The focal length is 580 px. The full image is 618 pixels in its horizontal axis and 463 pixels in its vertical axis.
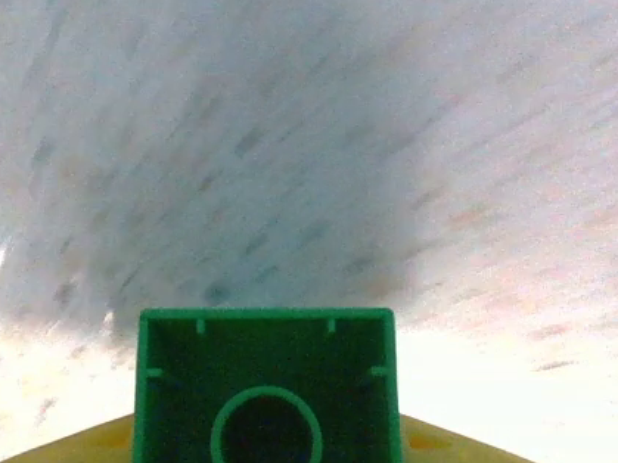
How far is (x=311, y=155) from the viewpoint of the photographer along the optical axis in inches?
3.85

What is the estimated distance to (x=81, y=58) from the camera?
0.089 metres

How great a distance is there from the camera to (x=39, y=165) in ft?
0.308

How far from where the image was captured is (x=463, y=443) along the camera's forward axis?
3.14 inches

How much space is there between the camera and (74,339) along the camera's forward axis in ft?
0.345

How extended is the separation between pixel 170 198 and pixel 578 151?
0.231 ft

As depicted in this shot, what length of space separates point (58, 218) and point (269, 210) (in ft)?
0.122

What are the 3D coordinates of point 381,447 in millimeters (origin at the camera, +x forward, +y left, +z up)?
(79, -10, -29)

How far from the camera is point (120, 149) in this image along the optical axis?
94 millimetres

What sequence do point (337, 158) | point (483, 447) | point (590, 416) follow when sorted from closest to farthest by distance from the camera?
1. point (483, 447)
2. point (337, 158)
3. point (590, 416)

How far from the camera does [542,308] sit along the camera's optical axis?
0.366 ft

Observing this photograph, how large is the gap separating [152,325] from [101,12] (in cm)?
4.9

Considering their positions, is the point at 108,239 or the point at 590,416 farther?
the point at 590,416

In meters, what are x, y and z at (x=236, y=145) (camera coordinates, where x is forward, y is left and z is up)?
(0.096, 0.012, 0.014)

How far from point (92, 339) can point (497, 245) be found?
77 mm

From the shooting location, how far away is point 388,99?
0.315 feet
